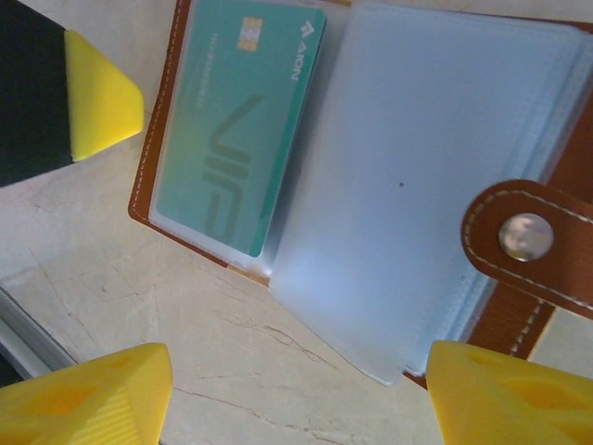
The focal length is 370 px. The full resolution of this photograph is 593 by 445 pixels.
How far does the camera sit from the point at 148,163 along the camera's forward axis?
6.18 inches

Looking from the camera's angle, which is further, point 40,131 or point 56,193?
point 56,193

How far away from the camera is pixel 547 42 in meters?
0.09

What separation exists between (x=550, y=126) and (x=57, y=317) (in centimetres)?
25.6

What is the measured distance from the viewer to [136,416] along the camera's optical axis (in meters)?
0.08

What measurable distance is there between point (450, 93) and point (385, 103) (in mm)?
17

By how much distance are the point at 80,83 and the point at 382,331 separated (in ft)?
0.37

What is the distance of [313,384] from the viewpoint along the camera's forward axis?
0.14 meters

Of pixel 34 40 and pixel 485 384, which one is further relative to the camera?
pixel 34 40

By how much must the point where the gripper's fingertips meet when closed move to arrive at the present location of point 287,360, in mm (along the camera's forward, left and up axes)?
(53, 3, -20)

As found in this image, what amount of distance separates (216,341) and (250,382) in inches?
0.91

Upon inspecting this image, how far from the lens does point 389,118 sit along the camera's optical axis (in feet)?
0.33

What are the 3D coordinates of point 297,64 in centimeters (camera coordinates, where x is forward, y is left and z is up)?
(11.9, -0.2, 5.2)

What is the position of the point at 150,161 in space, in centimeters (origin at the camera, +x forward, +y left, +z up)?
(15.6, 6.1, 2.7)

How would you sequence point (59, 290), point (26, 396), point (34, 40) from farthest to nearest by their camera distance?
1. point (59, 290)
2. point (34, 40)
3. point (26, 396)

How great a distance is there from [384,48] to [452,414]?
0.10 meters

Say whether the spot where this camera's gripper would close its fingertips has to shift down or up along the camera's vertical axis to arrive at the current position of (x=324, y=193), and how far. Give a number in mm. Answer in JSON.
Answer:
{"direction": "up", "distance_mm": 44}

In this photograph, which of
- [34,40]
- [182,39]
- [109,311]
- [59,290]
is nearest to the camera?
[34,40]

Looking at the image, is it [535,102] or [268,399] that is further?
[268,399]

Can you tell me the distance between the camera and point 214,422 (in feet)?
0.55

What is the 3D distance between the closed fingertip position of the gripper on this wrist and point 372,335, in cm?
2.7

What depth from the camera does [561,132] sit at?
0.09m

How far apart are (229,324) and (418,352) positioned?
0.08m

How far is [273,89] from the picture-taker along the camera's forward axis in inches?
4.86

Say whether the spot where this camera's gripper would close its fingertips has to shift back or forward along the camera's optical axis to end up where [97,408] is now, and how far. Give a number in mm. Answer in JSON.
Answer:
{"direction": "back", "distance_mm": 30}

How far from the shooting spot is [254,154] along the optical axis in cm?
12.9

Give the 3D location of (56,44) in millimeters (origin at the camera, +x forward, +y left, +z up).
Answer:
(96, 63, 48)
